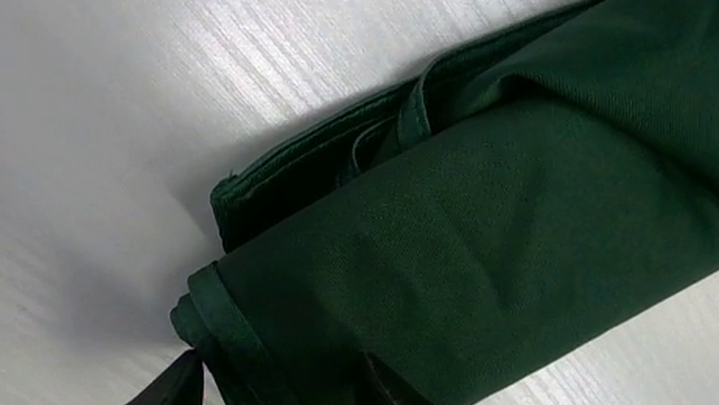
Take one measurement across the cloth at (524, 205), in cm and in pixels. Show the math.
Physical span: about 8.3 cm
Opposite edges: (445, 54), (593, 337)
Span in pixels = sqrt((593 - 445)^2 + (337 - 54)^2) = 319 px
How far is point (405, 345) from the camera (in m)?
0.146
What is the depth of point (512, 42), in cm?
14.2
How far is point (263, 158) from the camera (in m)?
0.136
